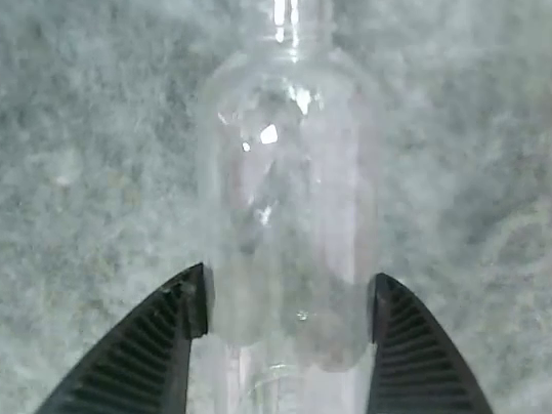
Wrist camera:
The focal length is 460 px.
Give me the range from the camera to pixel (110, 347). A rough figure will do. approximately 0.10 metres
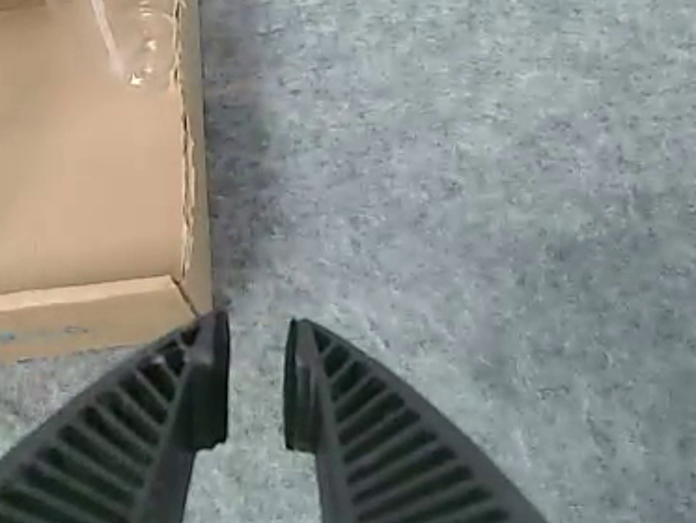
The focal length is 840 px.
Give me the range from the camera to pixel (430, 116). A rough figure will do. approximately 0.31 metres
